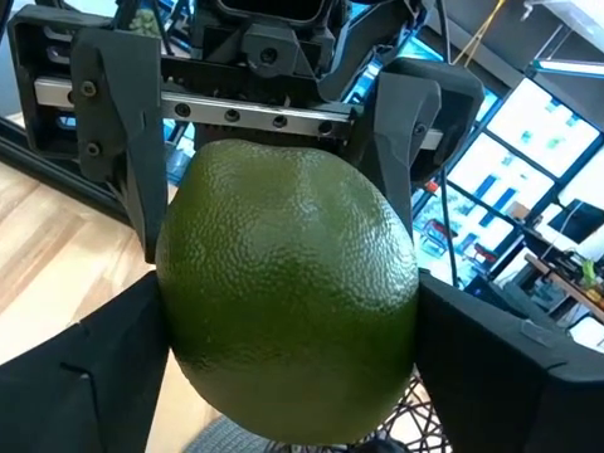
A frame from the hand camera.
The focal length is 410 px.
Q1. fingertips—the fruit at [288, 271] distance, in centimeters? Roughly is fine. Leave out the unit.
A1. 3

